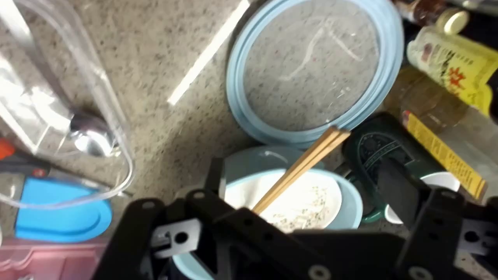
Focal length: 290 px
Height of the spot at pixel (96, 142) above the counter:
2.3 centimeters
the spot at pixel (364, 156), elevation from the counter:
4.6 centimeters
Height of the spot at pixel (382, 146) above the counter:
5.2 centimeters
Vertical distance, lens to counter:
27.0 centimeters
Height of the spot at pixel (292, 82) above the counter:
0.0 centimeters
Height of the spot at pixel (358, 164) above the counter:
4.6 centimeters
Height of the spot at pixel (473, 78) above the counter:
10.6 centimeters
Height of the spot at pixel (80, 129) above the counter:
2.1 centimeters
